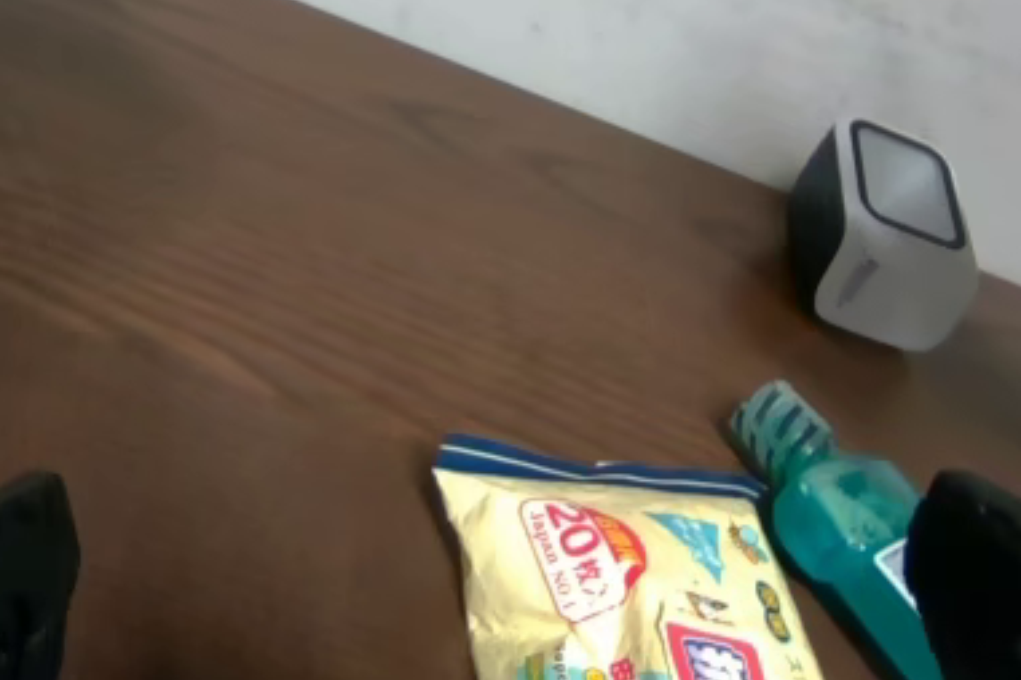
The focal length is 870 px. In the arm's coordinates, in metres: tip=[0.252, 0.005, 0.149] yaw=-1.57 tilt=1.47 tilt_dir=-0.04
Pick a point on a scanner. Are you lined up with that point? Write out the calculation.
Scanner: pixel (882, 228)
Where the gripper would land, going straight down: below the image
Error right in the image ~ 0.276 m
Error up in the image ~ 0.340 m
Image right, in the arm's axes = (cos(yaw), sin(yaw)) = (cos(-1.57), sin(-1.57)) = (0.001, -1.000)
Image up, in the arm's axes = (-sin(yaw), cos(yaw)) = (1.000, 0.001)
Move = error right * image right + error up * image up = 0.276 * (0.001, -1.000) + 0.340 * (1.000, 0.001) = (0.340, -0.276) m
New position = tip + move = (0.252, 0.005) + (0.340, -0.276) = (0.592, -0.271) m
Distance to move = sqrt(0.340**2 + (-0.276)**2) = 0.438 m
Lined up (within 0.02 m)? 0.438 >= 0.02, so no
